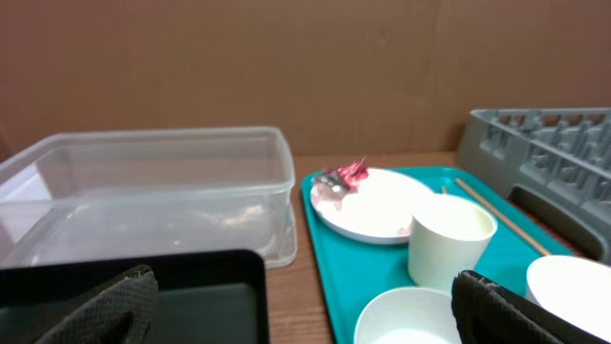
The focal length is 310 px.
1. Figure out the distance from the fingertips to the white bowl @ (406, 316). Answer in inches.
8.4
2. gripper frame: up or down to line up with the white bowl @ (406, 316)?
down
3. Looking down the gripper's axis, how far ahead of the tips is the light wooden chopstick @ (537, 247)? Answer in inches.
9.3
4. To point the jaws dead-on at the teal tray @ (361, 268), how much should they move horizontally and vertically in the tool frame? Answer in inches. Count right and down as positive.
(2.5, 7.1)
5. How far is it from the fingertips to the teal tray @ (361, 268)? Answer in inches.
10.9
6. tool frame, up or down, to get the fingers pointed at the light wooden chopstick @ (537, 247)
down
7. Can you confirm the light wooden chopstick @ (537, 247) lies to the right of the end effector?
yes
